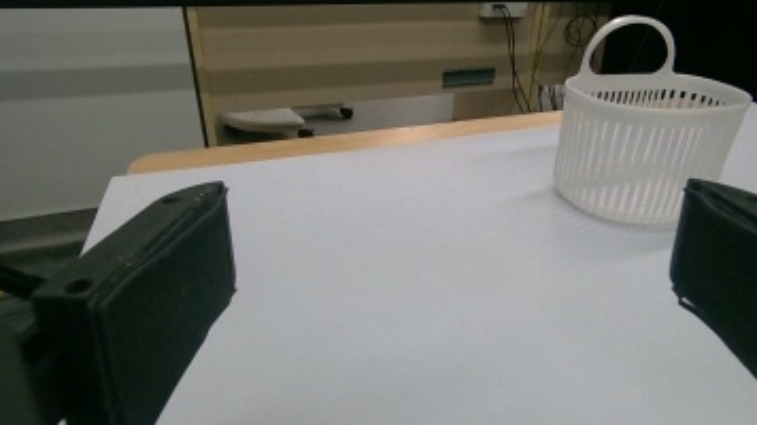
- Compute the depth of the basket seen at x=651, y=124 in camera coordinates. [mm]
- It's about 308 mm away.
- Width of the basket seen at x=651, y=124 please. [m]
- Around 0.122 m across.
